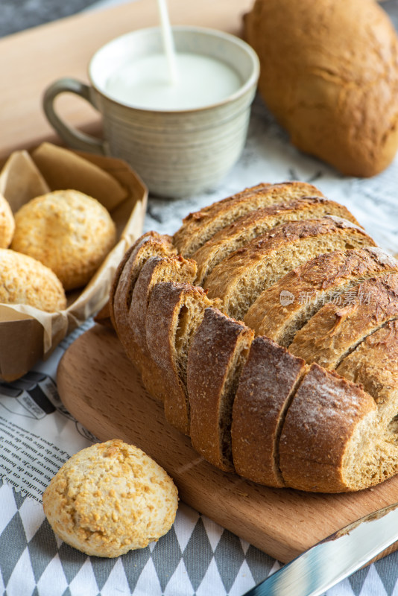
| which farther the round bread roll located at (111, 499) or the mug handle | The mug handle. |
| distance from camera to the spot at pixel (127, 21) | 0.726 m. |
| the ceramic mug located at (165, 132) vs the crusty bread slice located at (278, 258) depth delta | 0.111 m. |
| depth to the spot at pixel (13, 419) | 0.473 m. |
| distance from camera to the spot at pixel (319, 266) | 0.438 m. |
| camera depth of the spot at pixel (14, 190) | 0.568 m. |
